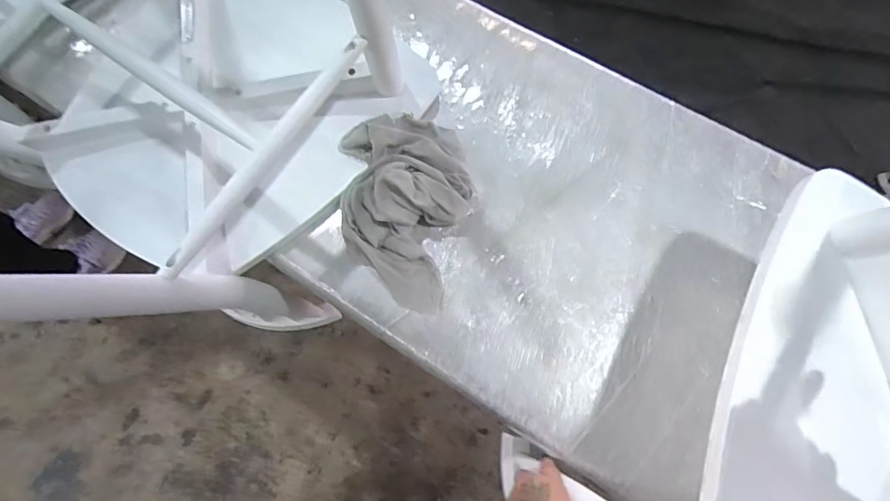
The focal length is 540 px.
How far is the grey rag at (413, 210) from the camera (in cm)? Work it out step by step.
Opposite edges: (407, 114), (409, 310)
Real span ≈ 24.9 cm
Apparent span = sqrt((409 - 407)^2 + (310 - 114)^2) = 196 px
Distance from the camera = focal length * real span / apparent span = 540 * 24.9 / 196 = 68.6 cm
